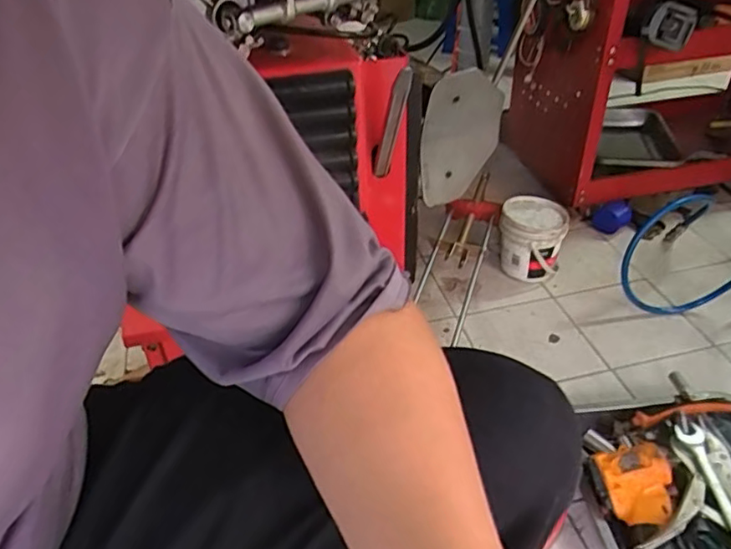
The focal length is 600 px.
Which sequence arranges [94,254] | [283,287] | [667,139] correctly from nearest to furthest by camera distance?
[94,254], [283,287], [667,139]

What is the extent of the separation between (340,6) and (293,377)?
526 mm

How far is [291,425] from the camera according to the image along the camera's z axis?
30.8 cm

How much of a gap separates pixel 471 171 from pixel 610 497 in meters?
0.56

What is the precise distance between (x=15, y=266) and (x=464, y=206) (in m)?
1.05

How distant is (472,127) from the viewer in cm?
101.7

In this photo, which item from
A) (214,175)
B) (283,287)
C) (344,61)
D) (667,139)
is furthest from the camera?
(667,139)

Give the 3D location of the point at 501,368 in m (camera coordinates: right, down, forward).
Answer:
(0.083, 0.058, 0.369)

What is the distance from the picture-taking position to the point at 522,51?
1354 millimetres

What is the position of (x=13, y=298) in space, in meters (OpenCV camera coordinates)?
(-0.117, 0.008, 0.200)

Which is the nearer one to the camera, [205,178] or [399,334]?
[205,178]

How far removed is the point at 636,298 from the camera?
112.2 cm

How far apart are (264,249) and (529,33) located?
47.67 inches

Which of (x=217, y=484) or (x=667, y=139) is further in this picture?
(x=667, y=139)

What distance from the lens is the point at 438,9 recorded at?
95.43 inches

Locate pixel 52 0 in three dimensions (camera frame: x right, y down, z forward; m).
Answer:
(-0.092, -0.081, 0.177)

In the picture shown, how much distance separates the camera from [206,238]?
0.25 m

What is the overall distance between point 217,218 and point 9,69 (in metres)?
0.09

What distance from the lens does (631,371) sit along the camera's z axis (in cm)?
100.9

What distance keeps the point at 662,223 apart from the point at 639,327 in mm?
299

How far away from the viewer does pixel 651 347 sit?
3.418 feet

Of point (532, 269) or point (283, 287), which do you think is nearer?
point (283, 287)

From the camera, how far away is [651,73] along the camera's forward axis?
1.83 m
